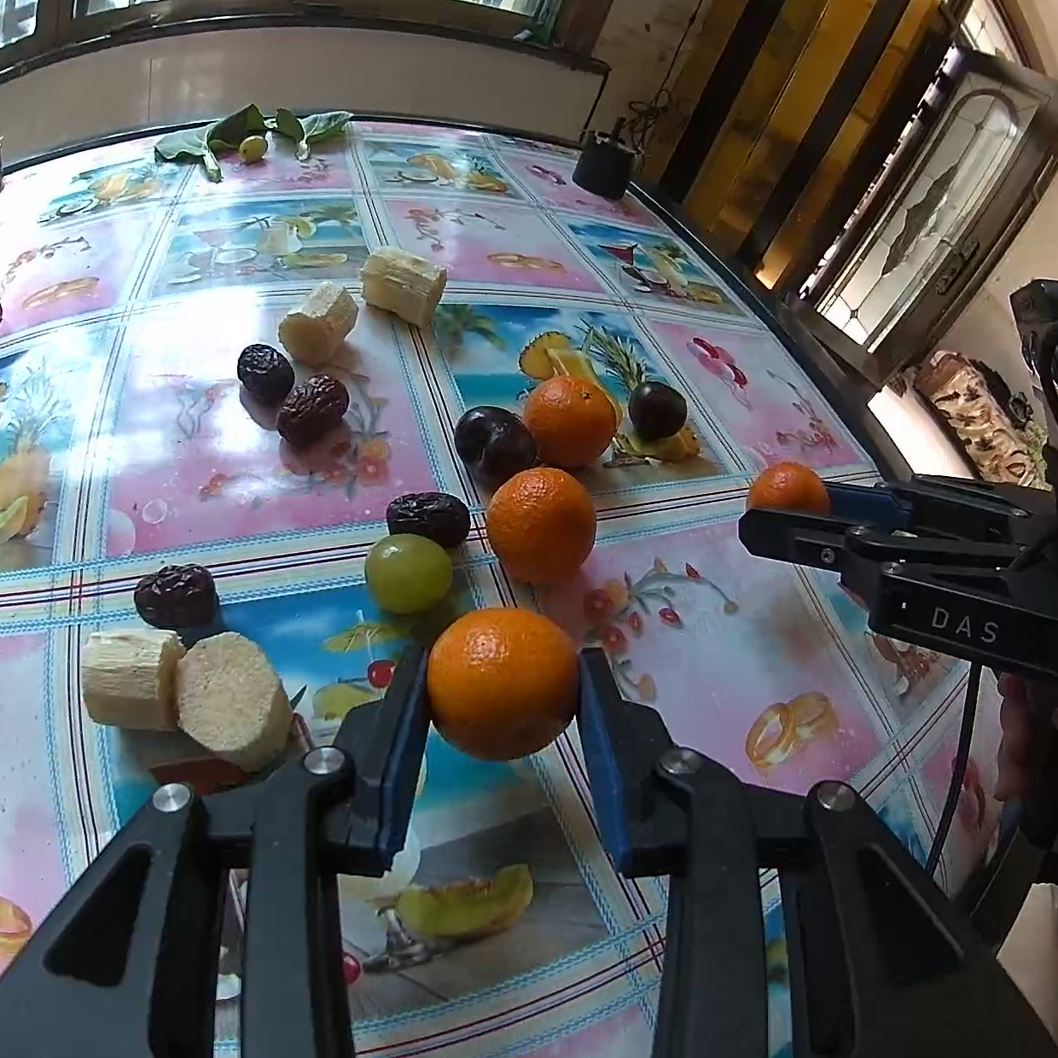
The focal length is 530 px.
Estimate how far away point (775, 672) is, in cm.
18.5
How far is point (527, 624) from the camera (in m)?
0.112
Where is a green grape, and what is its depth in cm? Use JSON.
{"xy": [406, 566], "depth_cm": 14.9}
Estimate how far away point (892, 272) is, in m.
1.515
